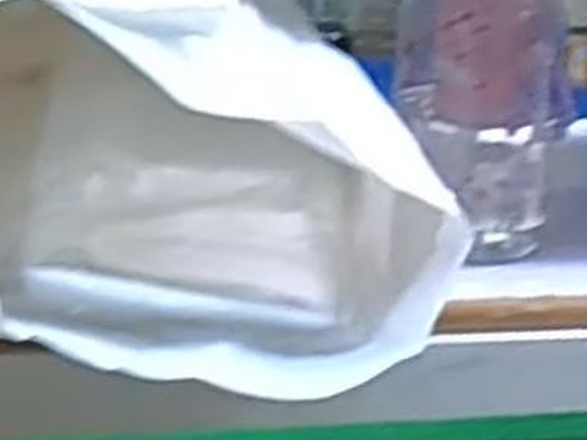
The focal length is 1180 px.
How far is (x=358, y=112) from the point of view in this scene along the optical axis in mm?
435

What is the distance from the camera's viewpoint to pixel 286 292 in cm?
44.6

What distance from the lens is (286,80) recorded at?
422mm

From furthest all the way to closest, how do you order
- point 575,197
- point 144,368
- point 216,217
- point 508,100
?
point 575,197, point 508,100, point 216,217, point 144,368

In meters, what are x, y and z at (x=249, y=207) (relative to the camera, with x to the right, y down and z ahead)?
(-0.017, -0.005, 0.466)

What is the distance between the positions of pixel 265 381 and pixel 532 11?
220 millimetres

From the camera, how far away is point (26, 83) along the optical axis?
552 mm

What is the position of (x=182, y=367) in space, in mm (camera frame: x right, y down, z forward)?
(-40, 53, 426)

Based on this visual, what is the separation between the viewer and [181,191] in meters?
0.467

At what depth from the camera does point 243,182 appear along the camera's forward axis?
476mm

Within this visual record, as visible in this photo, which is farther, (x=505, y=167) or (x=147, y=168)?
(x=505, y=167)

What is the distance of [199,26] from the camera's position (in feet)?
1.324

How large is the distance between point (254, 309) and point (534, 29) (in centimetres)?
19.5

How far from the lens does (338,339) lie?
17.88 inches

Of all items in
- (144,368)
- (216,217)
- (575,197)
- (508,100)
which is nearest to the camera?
(144,368)

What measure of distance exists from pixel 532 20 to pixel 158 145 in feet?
0.596

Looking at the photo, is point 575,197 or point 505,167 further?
point 575,197

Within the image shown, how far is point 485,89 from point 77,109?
188mm

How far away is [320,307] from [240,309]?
0.030 meters

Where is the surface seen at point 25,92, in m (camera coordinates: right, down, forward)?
(-0.126, -0.060, 0.548)

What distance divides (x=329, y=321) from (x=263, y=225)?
4.7cm

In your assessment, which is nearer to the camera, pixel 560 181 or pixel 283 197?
pixel 283 197

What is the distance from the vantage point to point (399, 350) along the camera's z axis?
17.09 inches
